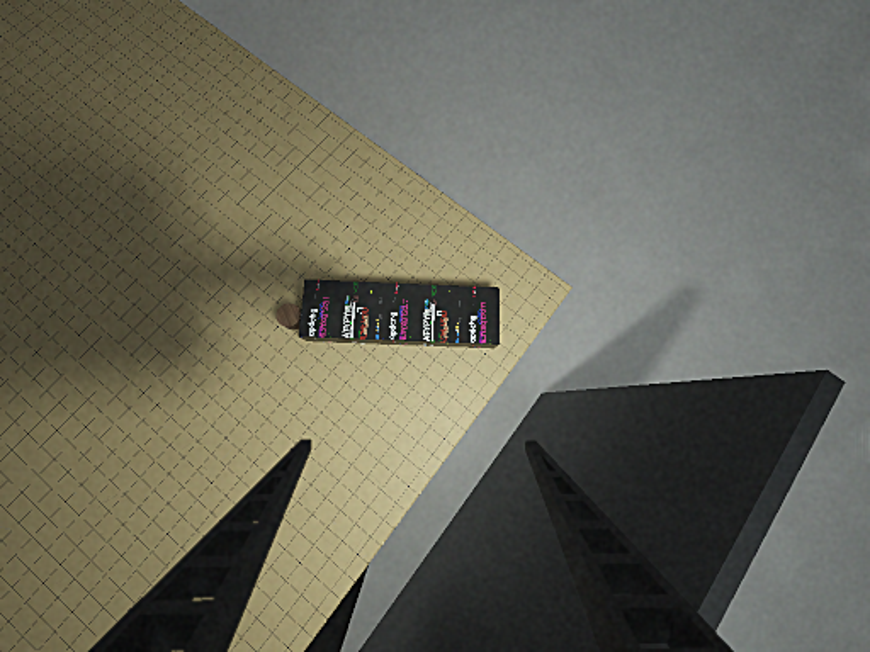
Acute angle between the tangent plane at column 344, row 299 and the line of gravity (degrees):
90
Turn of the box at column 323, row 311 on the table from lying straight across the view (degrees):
2
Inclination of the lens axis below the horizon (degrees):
78
